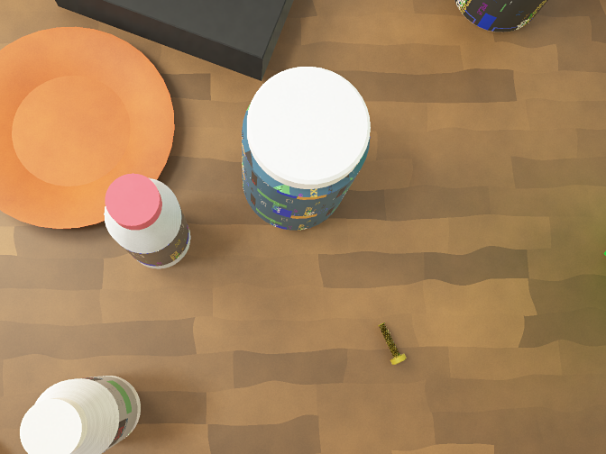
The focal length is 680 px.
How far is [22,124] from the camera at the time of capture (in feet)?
1.632

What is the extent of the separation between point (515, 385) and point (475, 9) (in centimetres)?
28.7

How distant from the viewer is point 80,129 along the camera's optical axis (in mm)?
501

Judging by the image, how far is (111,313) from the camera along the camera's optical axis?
0.481 meters

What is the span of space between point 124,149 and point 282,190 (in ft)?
0.539

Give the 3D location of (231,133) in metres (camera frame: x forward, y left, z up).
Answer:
(0.514, 0.055, 0.071)

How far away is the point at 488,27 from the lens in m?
0.539

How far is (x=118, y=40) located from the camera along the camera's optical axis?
1.654 ft

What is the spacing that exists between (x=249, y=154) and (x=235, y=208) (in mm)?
112

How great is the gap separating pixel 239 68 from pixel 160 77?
60mm

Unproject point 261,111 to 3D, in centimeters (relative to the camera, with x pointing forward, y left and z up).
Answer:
(38.3, 2.4, 6.6)

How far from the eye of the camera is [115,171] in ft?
1.623

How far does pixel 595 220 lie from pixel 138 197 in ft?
1.150

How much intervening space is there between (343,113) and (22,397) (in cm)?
29.4

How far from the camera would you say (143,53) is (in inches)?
20.49

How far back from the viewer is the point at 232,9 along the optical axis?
0.490 m

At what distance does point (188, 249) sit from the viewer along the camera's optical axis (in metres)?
0.493

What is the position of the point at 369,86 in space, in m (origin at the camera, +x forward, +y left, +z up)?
(0.531, -0.052, 0.110)
